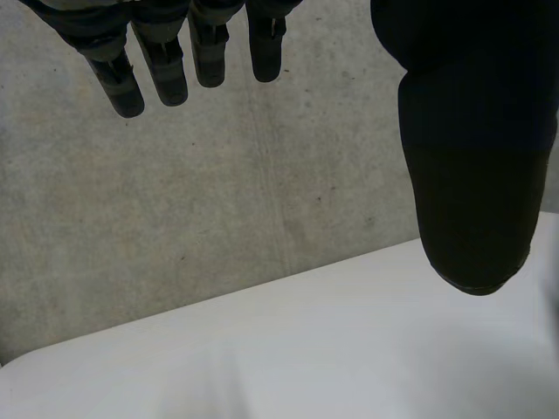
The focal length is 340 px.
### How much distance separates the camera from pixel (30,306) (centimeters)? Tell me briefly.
Seen from the camera, pixel (30,306) lies at a depth of 63cm.

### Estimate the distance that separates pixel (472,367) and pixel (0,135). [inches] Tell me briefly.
A straight line from pixel (472,367) to pixel (0,135) would be 31in long.

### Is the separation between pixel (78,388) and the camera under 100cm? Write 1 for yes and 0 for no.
1

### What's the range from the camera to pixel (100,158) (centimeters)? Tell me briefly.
From where the picture was taken, pixel (100,158) is about 63cm away.

